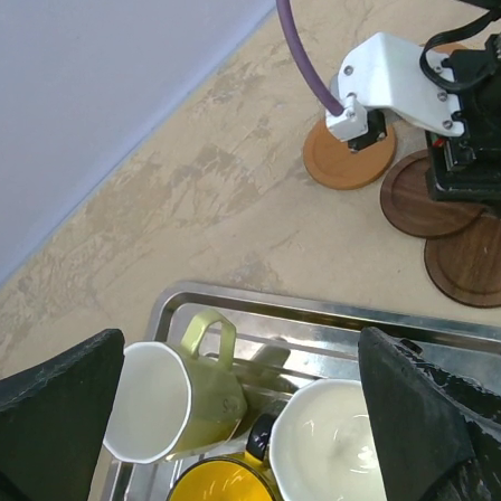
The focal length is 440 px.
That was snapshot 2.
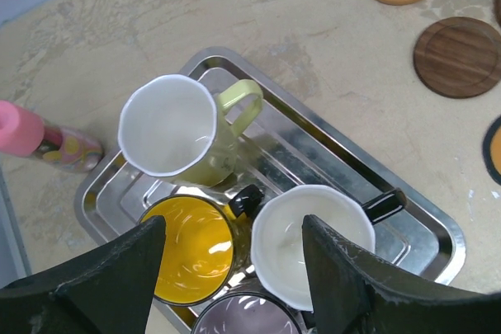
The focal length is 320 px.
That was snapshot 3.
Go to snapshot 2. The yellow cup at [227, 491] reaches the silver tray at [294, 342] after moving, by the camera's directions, 53 mm right, 89 mm up and 89 mm forward.
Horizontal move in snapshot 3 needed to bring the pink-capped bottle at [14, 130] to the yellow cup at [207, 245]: right.
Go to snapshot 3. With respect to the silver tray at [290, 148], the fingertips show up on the left side of the frame.
